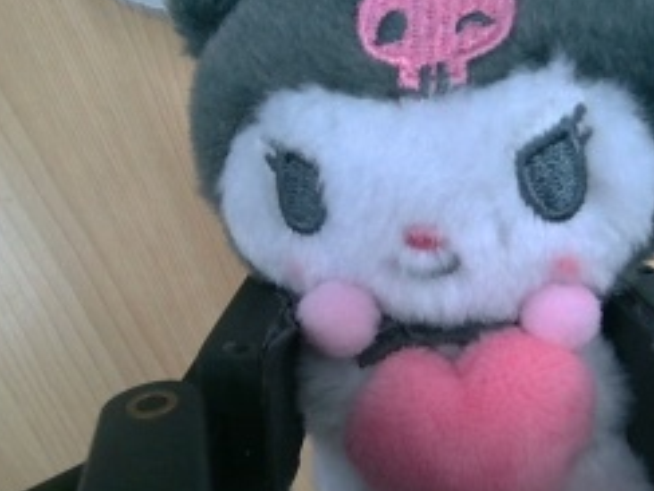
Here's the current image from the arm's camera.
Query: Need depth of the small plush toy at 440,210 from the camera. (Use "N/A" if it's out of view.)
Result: 0.07 m.
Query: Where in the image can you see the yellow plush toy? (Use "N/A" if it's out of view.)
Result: N/A
